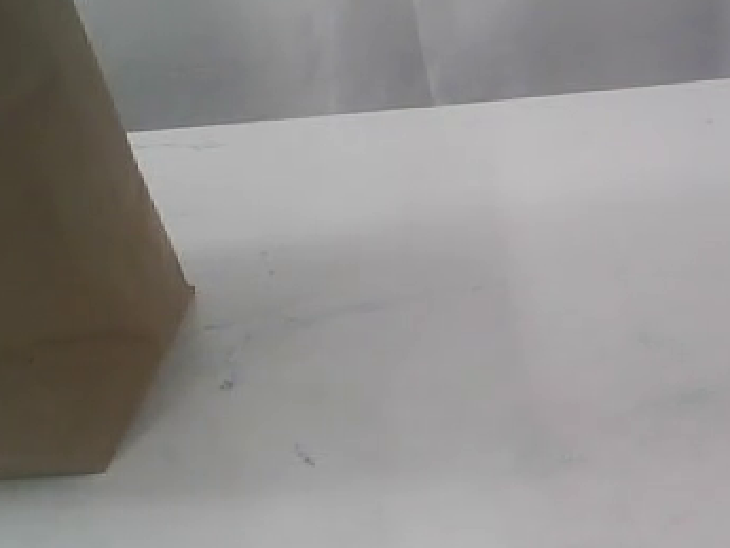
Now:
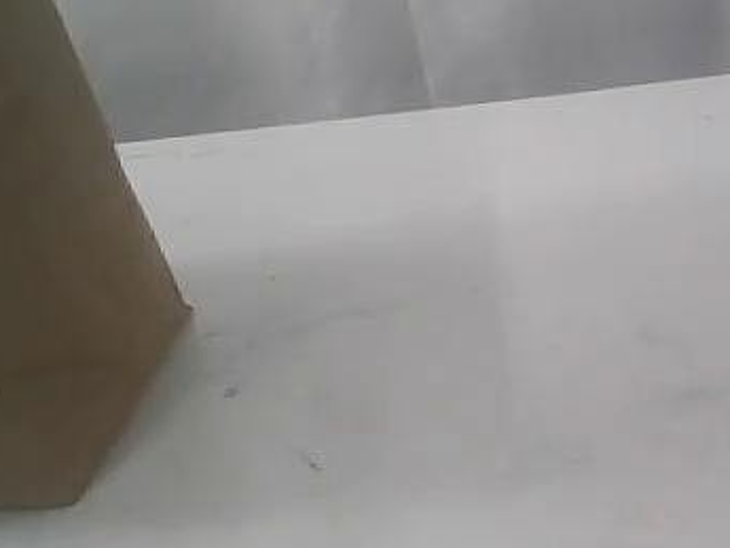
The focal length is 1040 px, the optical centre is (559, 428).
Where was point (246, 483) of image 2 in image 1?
[243, 476]
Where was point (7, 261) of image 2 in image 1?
[8, 249]
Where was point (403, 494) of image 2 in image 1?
[400, 490]
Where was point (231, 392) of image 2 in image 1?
[229, 385]
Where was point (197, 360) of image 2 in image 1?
[195, 353]
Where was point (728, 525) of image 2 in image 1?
[724, 528]
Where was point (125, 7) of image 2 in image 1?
out of view
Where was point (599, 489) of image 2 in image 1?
[596, 490]
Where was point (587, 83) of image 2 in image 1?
[589, 84]
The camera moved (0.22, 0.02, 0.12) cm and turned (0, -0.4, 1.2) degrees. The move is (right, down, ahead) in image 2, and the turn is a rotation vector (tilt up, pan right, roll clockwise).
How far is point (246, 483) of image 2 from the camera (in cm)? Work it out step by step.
In image 1: (243, 476)
Lens distortion: small
With the camera's turn undone = (243, 476) rotated by (0, 0.4, -1.2) degrees = (252, 482)
Shift in x = 252 - 246 = 6 px, too small to triangulate
Depth ~ 40.6 cm
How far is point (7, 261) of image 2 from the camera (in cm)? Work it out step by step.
In image 1: (8, 249)
Lens distortion: small
With the camera's turn undone = (8, 249) rotated by (0, 0.4, -1.2) degrees = (14, 261)
Shift in x = 14 - 7 = 7 px, too small to triangulate
Depth ~ 37.3 cm
